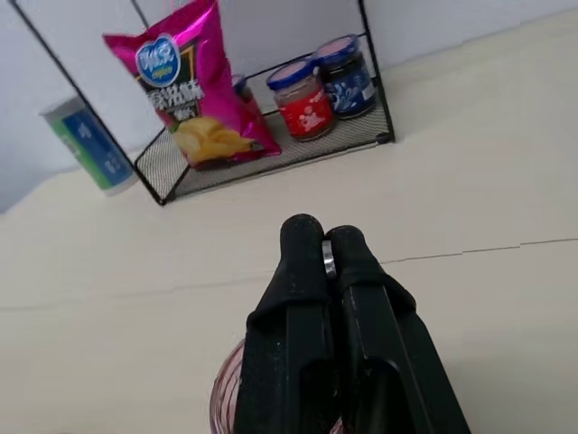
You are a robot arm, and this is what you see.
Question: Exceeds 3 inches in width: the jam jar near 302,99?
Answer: Nope.

